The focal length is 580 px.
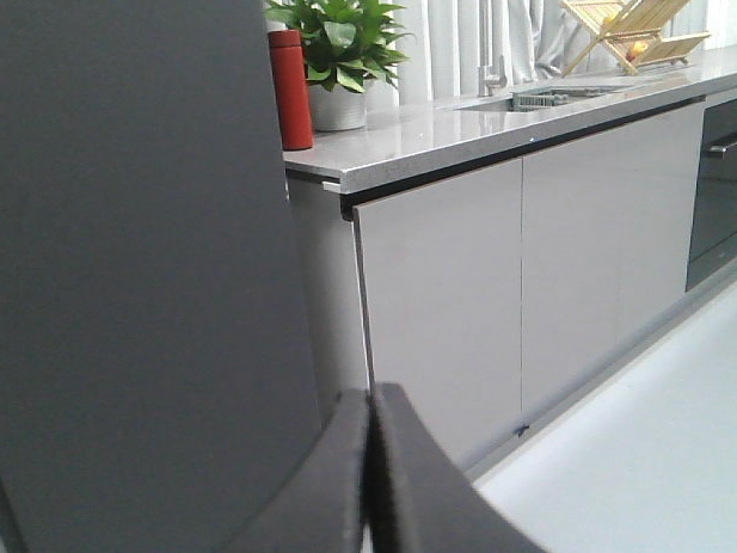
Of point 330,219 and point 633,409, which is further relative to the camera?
point 633,409

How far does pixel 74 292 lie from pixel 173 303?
120 millimetres

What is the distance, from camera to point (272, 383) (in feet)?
2.931

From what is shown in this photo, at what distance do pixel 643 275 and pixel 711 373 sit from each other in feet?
1.125

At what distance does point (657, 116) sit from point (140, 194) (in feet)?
5.035

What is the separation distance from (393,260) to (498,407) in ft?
1.853

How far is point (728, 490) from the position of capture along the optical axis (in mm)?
1305

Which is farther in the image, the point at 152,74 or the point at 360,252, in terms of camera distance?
the point at 360,252

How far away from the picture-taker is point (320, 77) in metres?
1.335

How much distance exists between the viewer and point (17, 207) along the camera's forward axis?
0.614m

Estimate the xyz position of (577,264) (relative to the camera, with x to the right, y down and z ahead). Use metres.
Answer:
(0.566, -0.033, 1.584)

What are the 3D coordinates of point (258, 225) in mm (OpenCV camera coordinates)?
(-153, -72, 815)

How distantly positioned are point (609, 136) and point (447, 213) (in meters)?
0.650

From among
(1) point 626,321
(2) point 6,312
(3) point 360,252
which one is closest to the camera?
(2) point 6,312

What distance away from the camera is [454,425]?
1.332 m

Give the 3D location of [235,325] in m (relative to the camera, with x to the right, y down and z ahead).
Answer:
(-0.187, 0.069, 0.827)

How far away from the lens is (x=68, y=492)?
712 mm

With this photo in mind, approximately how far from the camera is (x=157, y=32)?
66.5 centimetres

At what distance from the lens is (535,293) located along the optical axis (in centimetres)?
146.9

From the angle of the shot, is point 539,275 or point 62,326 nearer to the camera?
point 62,326

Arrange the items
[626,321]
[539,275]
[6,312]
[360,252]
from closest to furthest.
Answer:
1. [6,312]
2. [360,252]
3. [539,275]
4. [626,321]

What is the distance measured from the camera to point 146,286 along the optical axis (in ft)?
2.382
